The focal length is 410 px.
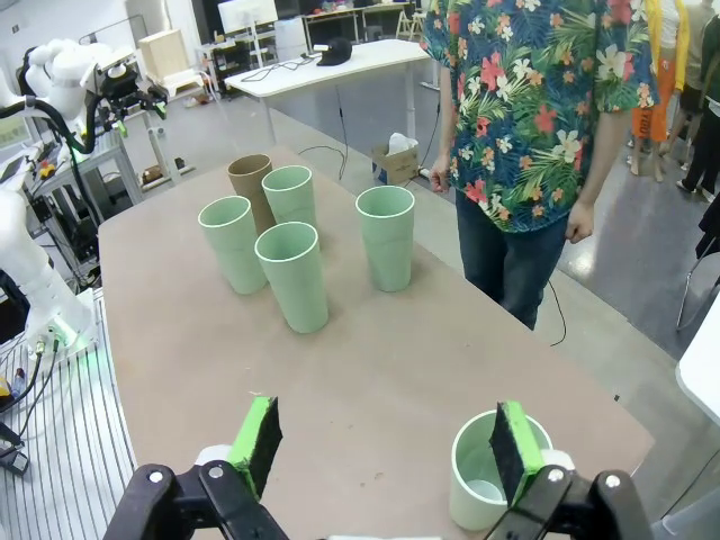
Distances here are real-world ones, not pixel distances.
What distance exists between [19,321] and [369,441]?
202.6 centimetres

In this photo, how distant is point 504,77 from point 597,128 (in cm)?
22.4

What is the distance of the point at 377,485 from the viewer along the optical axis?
0.44 meters

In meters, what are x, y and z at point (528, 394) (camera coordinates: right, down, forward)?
(0.231, 0.150, 0.505)

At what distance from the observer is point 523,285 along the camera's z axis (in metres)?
1.00

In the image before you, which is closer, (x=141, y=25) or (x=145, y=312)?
(x=145, y=312)

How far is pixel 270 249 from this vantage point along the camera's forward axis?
58.1 cm

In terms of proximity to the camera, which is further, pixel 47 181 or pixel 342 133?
pixel 342 133

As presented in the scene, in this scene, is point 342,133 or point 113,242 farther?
point 342,133

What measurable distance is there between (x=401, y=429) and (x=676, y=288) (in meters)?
2.07

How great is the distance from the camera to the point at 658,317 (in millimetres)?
1604

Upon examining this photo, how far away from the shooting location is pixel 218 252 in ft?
2.11

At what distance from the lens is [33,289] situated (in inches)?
28.94

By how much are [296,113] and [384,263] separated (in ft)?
12.92

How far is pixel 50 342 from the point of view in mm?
793

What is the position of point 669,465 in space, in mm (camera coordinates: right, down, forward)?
(1191, 691, 1100)

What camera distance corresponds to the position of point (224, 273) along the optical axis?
696mm
